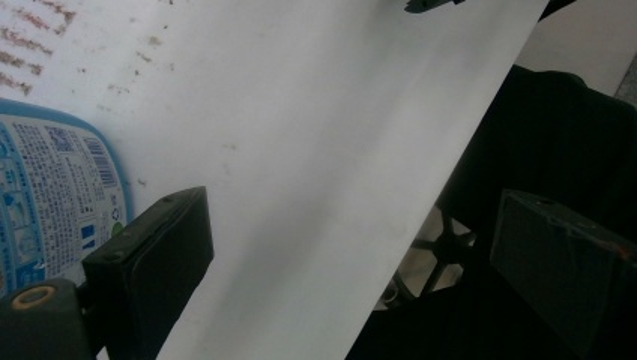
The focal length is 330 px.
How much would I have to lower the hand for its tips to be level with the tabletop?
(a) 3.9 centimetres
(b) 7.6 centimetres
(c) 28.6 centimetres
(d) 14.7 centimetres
(b) 7.6 centimetres
